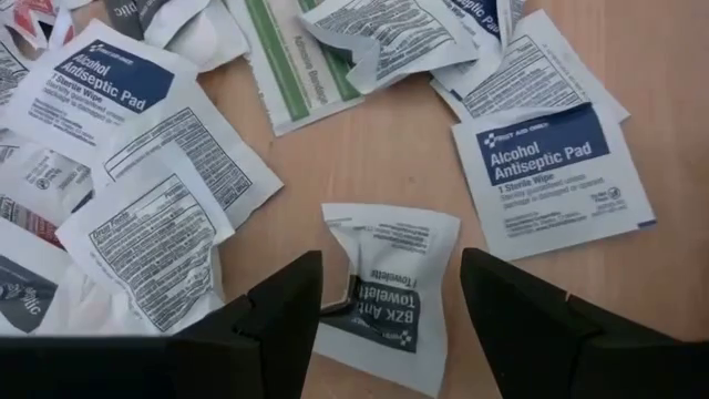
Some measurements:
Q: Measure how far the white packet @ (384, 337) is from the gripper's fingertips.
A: Approximately 2.6 cm.
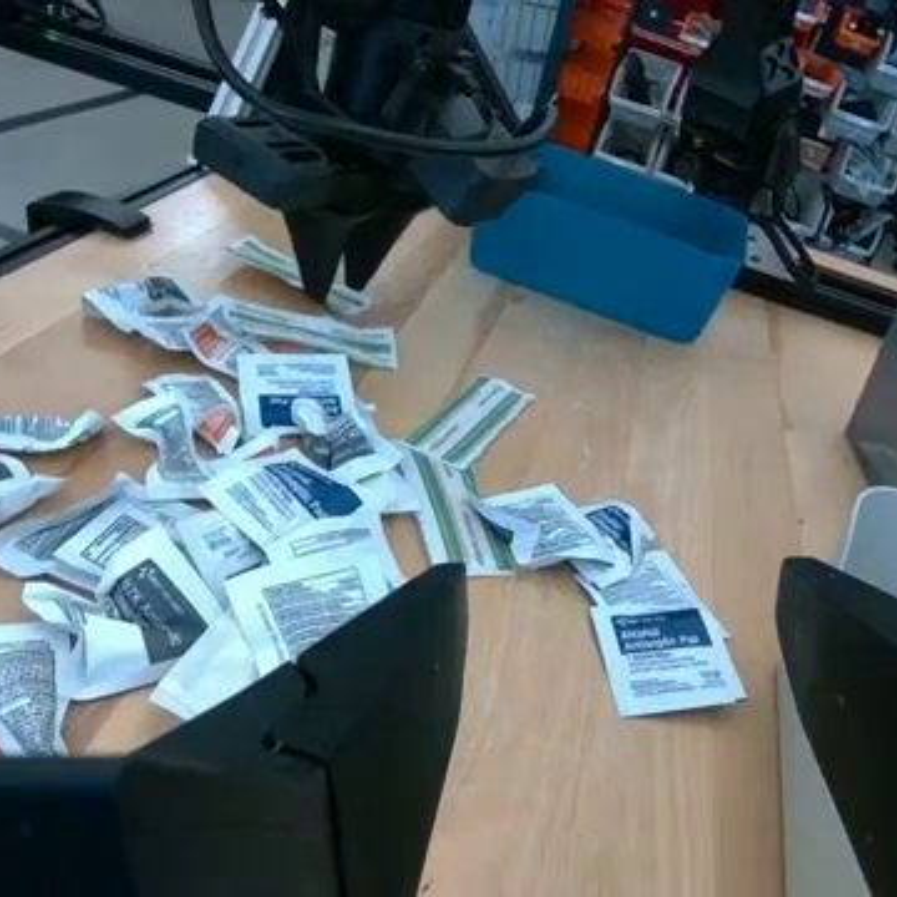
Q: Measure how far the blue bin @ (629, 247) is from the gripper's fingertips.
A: Approximately 44.3 cm.
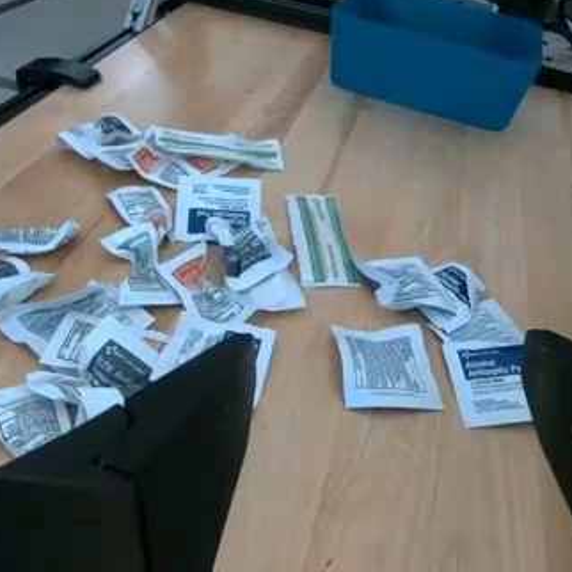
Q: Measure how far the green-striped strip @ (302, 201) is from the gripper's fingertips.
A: Approximately 28.1 cm.
